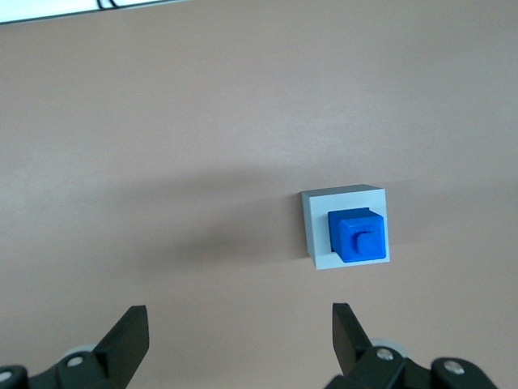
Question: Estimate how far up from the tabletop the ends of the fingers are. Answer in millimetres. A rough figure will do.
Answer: 304

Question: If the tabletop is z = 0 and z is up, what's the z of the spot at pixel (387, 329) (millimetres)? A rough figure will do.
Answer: 0

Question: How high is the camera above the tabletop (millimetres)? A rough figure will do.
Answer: 453

